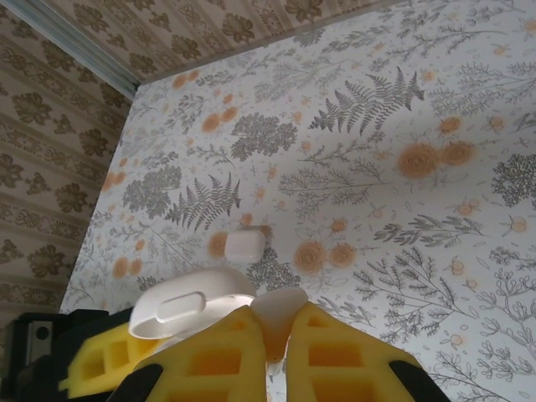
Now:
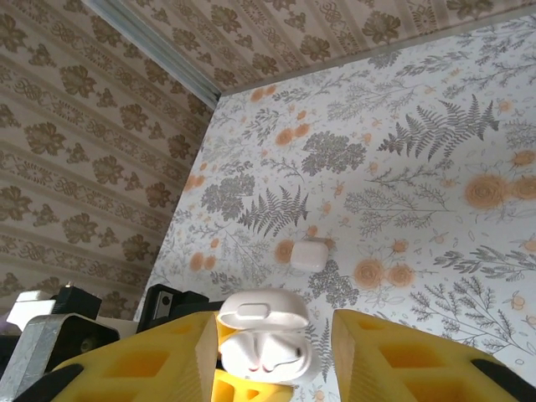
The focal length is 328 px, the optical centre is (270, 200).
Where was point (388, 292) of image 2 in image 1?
[330, 275]
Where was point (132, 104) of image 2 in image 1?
[29, 92]
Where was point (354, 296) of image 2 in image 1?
[296, 283]
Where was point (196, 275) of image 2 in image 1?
[120, 283]
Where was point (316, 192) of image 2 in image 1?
[248, 177]
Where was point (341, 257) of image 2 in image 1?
[279, 244]
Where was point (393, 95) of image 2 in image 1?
[320, 72]
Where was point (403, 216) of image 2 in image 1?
[339, 193]
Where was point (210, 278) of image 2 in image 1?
[137, 284]
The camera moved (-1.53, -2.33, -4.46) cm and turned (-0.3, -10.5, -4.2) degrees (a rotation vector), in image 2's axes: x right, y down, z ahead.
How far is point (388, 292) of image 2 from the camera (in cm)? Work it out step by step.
In image 1: (330, 275)
Lens distortion: small
Corrected for the turn = (330, 275) rotated by (0.3, 10.5, 4.2) degrees = (389, 284)
Shift in y = 284 - 292 = -8 px, too small to triangulate
Depth by eye ≈ 41.1 cm
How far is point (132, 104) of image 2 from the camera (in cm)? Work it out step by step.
In image 1: (29, 92)
Lens distortion: small
Corrected for the turn = (29, 92) rotated by (0.3, 10.5, 4.2) degrees = (118, 88)
Shift in y = 88 - 104 = -16 px
Pixels from centre = 88 - 200 = -112 px
Depth = (focal length × move down - pixels from centre × move ahead) / shift = (328 × (-2.33) - (-112) × (-4.46)) / (-16) = (-764.24 - 499.52) / (-16) = -1263.76 / (-16) = 79.0 cm
